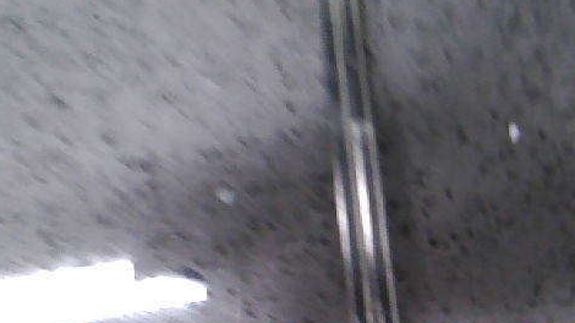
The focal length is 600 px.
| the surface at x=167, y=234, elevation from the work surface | 0 mm |
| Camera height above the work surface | 148 mm |
